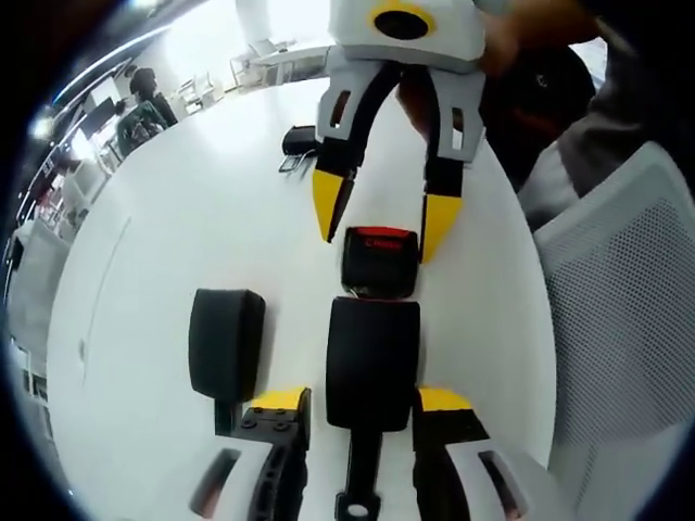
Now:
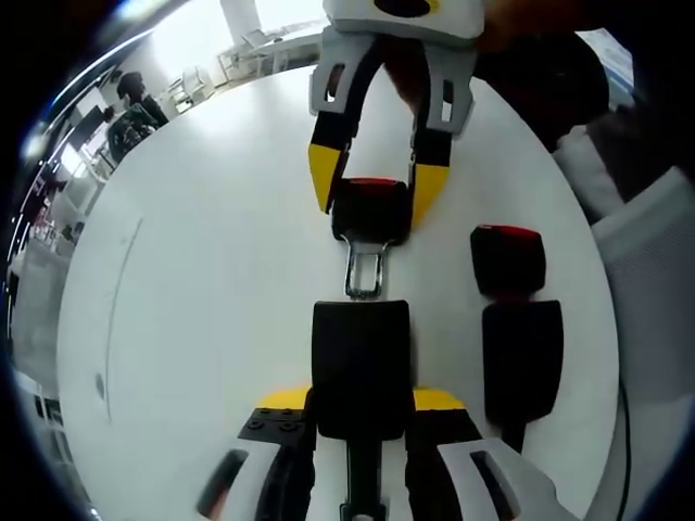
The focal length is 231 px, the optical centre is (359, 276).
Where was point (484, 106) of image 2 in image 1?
hidden
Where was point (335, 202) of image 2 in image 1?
moved
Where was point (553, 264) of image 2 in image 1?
[461, 266]
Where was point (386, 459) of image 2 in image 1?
hidden
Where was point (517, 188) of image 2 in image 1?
hidden
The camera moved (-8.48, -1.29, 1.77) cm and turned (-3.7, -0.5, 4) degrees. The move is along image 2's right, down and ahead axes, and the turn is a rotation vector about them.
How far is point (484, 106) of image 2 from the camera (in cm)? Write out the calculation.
Match in image 1: hidden, so can't triangulate
Depth ≈ 23.5 cm
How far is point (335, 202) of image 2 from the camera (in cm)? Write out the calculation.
Match in image 1: it moved, so can't triangulate
Depth ≈ 14.7 cm
